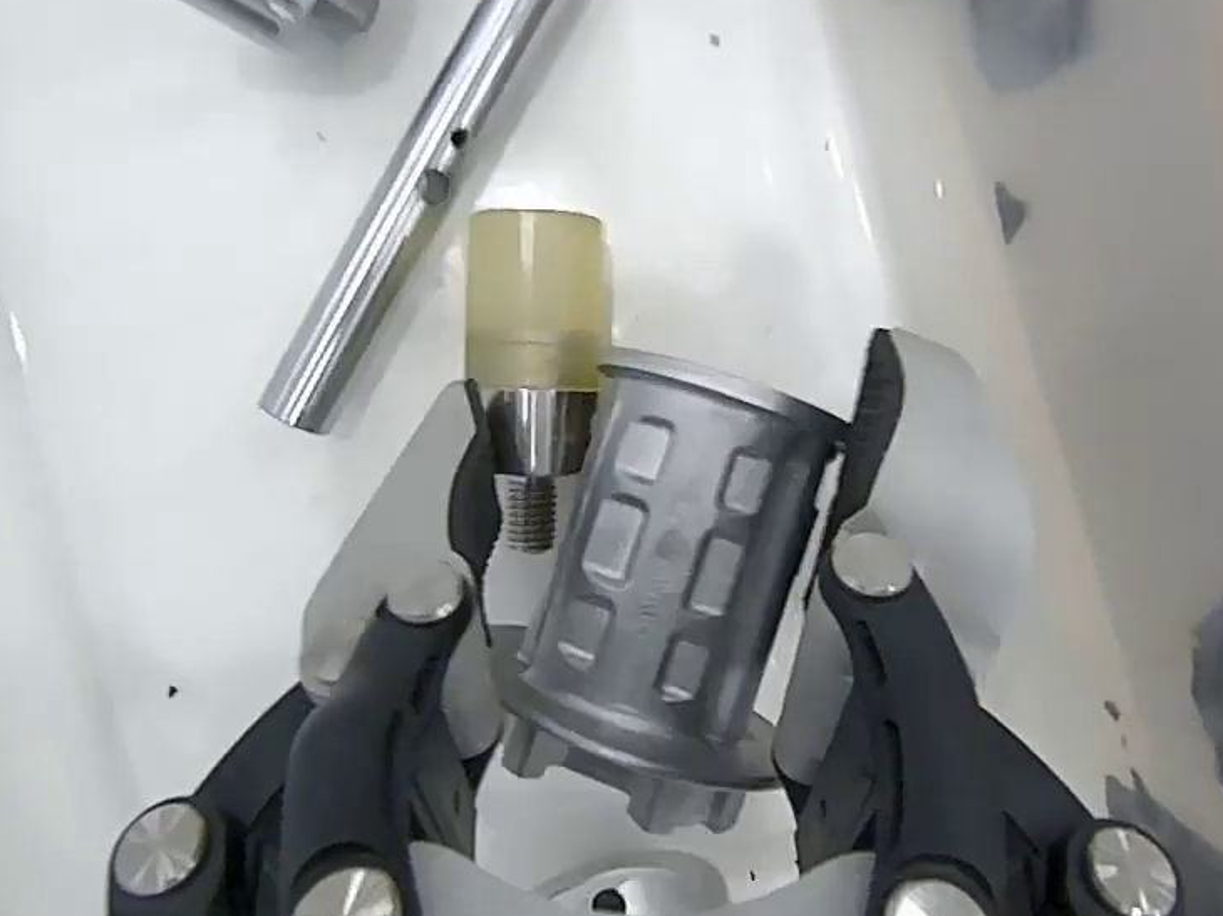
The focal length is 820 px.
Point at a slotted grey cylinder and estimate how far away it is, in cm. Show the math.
Pixel: (692, 518)
Opposite edges: (624, 788), (746, 382)
Span in the image = √((746 - 624)² + (788 - 382)²) = 424 px
True span ≈ 5.5 cm
Distance = focal length · true span / span in the image = 820 · 5.5 / 424 = 10.6 cm
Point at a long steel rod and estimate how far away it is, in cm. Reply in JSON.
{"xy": [409, 200], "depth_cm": 15.7}
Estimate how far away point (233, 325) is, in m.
0.158
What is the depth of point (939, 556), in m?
0.095
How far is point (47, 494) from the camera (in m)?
0.156
